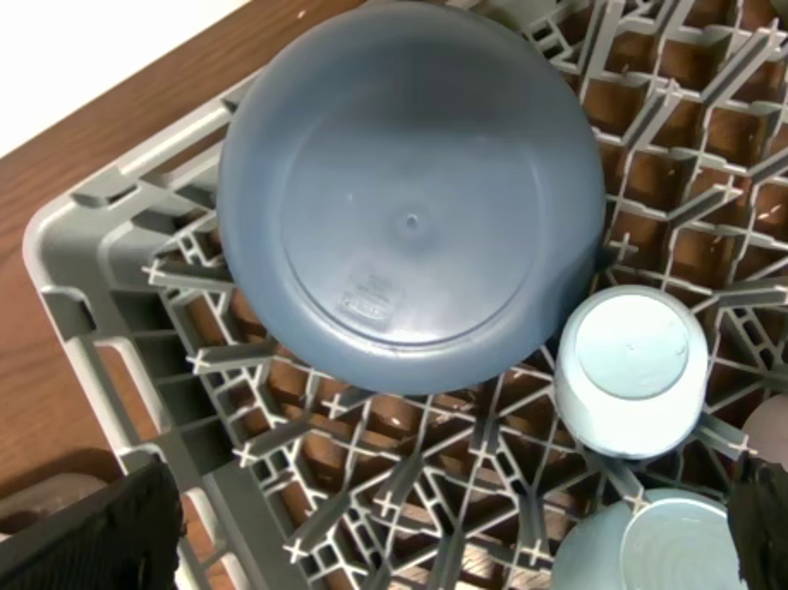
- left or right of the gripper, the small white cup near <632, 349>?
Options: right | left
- right
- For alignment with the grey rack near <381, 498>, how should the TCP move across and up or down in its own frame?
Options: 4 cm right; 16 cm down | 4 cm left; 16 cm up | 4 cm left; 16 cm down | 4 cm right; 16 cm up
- 4 cm left; 16 cm down
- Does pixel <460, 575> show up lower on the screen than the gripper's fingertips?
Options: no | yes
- yes
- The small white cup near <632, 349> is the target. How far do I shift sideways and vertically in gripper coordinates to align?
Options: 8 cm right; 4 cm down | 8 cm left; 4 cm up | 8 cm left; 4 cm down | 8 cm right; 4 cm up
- 8 cm right; 4 cm down
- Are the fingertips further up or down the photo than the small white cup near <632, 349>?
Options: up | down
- down
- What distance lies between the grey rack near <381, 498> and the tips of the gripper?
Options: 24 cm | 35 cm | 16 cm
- 24 cm
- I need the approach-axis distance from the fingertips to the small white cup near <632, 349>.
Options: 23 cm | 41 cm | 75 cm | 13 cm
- 13 cm
